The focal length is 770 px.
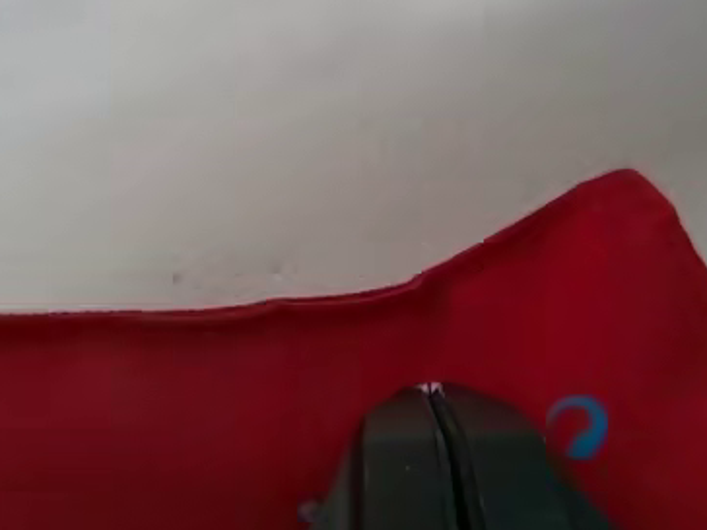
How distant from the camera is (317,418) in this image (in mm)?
98

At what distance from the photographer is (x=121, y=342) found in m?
0.108

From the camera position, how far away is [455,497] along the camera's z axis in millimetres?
65

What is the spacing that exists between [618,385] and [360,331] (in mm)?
36

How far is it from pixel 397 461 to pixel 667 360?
4.9 cm

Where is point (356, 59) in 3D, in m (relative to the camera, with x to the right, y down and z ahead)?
(0.001, -0.046, 0.178)

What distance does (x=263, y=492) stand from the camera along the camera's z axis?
0.299ft

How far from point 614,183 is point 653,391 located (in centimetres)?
4.0

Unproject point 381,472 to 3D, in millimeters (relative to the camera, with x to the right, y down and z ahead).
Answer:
(3, 19, 68)

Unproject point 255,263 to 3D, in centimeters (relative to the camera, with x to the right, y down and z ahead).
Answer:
(-1.6, 0.0, 13.0)

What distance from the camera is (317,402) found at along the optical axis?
0.100 metres

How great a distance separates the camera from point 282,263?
129 millimetres

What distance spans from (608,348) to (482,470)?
0.041 m

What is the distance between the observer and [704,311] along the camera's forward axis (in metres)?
0.107

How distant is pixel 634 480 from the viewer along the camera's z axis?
3.58 inches

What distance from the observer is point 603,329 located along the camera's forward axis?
0.103 m

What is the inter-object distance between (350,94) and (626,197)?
71 millimetres
